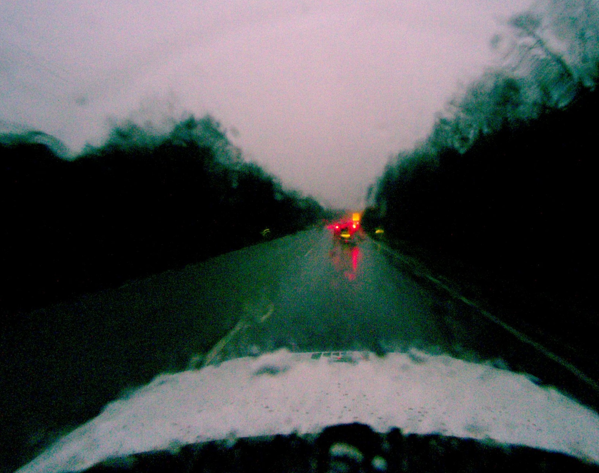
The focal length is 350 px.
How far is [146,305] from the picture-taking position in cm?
694

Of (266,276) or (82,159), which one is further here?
(82,159)

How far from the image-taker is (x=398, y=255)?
1459cm

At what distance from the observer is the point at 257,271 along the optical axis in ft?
35.4

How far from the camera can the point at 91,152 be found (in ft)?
60.6

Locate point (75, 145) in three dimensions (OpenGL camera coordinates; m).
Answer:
(-11.02, 4.50, -18.68)

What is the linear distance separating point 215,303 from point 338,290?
2.50 m

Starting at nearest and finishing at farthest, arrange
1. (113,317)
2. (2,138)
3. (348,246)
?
1. (113,317)
2. (2,138)
3. (348,246)

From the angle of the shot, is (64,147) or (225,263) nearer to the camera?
(225,263)

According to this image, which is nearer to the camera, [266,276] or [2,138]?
[266,276]

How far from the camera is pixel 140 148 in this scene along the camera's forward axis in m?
20.1

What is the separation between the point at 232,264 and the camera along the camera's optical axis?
12886mm

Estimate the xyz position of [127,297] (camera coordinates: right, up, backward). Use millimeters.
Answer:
(-3443, -1222, -7713)

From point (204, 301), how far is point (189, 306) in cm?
39

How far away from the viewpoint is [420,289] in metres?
7.45

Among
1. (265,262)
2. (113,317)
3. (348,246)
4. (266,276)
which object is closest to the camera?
(113,317)

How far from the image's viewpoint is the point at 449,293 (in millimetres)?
7150

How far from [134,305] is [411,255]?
35.7 feet

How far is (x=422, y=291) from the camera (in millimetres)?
7225

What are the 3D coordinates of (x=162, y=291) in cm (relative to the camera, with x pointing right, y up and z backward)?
(-295, -120, -825)

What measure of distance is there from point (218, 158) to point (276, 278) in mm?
24356

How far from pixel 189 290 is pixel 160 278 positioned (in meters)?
2.48

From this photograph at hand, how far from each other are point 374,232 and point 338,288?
21657mm
